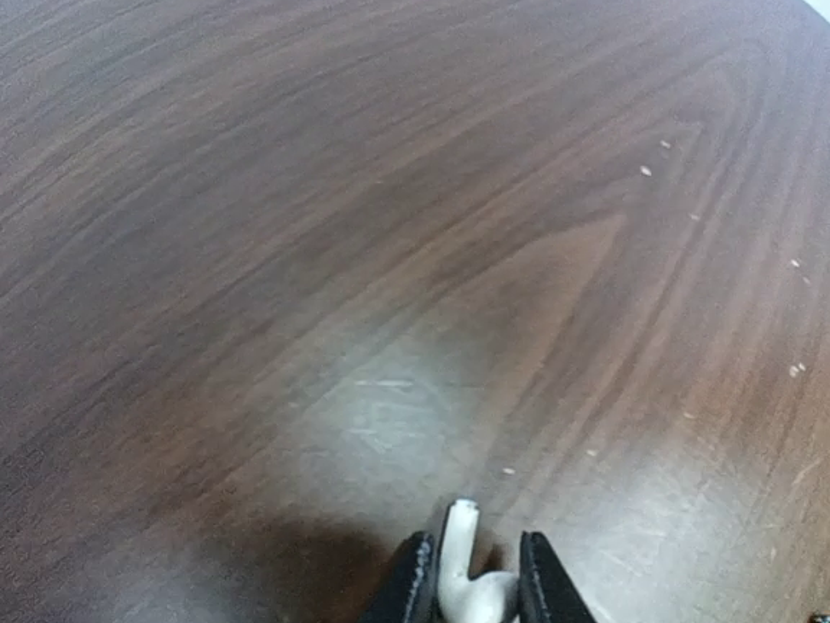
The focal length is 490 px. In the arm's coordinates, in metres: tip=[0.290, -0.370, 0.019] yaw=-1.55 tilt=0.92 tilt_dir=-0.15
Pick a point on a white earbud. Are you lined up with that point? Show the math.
White earbud: at (479, 604)
Where the gripper would land if lowered straight down: (473, 552)
Gap right in the image ~ 0.000 m
Gap up in the image ~ -0.011 m
Image right, in the arm's axes = (cos(yaw), sin(yaw)) = (cos(-1.55), sin(-1.55)) = (0.021, -1.000)
Image up, in the arm's axes = (-sin(yaw), cos(yaw)) = (1.000, 0.021)
Move = gap right * image right + gap up * image up = 0.000 * (0.021, -1.000) + (-0.011) * (1.000, 0.021) = (-0.011, 0.000) m
Target = tip + move = (0.290, -0.370) + (-0.011, 0.000) = (0.279, -0.370) m
Length of the move = sqrt((-0.011)**2 + 0.000**2) = 0.011 m
Lined up (within 0.02 m)? 0.011 < 0.02, so yes
